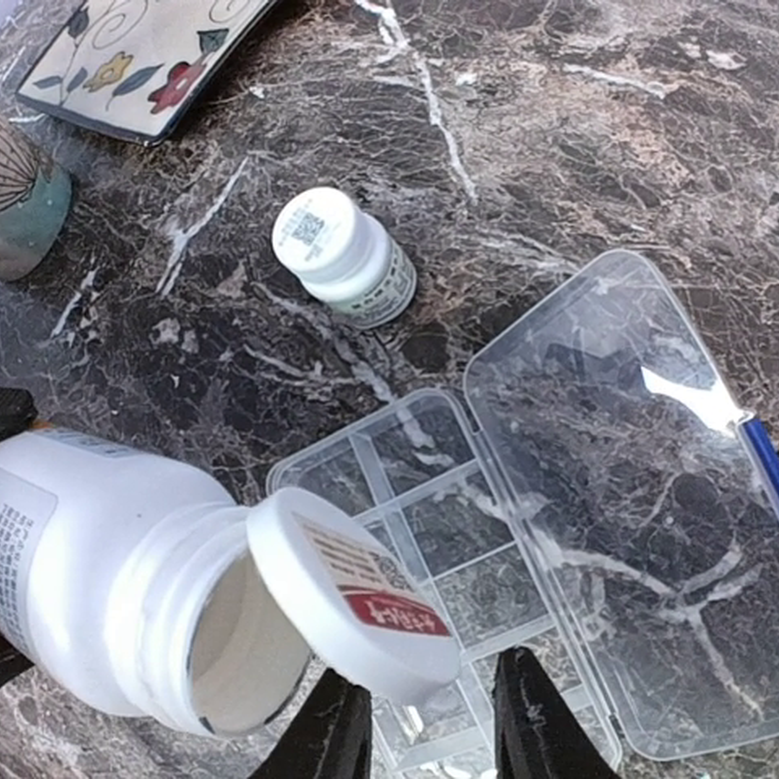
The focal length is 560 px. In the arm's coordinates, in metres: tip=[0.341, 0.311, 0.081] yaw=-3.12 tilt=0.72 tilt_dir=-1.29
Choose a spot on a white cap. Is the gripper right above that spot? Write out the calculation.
White cap: pixel (343, 591)
Going straight down, the gripper lands at: (483, 616)
Gap right in the image ≈ -0.005 m
Gap up in the image ≈ 0.019 m
Image right, in the arm's axes = (cos(yaw), sin(yaw)) = (cos(-3.12), sin(-3.12)) = (-1.000, -0.022)
Image up, in the arm's axes = (-sin(yaw), cos(yaw)) = (0.022, -1.000)
Move = gap right × image right + gap up × image up = -0.005 × (-1.000, -0.022) + 0.019 × (0.022, -1.000) = (0.005, -0.019) m
Goal = tip + move = (0.341, 0.311) + (0.005, -0.019) = (0.346, 0.292) m
Length of the move = √(0.005² + (-0.019)²) = 0.01965 m
Lined up (within 0.02 m)? 0.01965 < 0.02, so yes
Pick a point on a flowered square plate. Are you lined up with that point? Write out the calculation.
Flowered square plate: pixel (127, 65)
Going straight down, the gripper lands at: (483, 616)
Gap right in the image ≈ -0.194 m
Gap up in the image ≈ 0.272 m
Image right, in the arm's axes = (cos(yaw), sin(yaw)) = (cos(-3.12), sin(-3.12)) = (-1.000, -0.022)
Image up, in the arm's axes = (-sin(yaw), cos(yaw)) = (0.022, -1.000)
Move = gap right × image right + gap up × image up = -0.194 × (-1.000, -0.022) + 0.272 × (0.022, -1.000) = (0.200, -0.268) m
Goal = tip + move = (0.341, 0.311) + (0.200, -0.268) = (0.541, 0.043) m
Length of the move = √(0.200² + (-0.268)²) = 0.334 m
Lined up (within 0.02 m)? 0.334 ≥ 0.02, so no
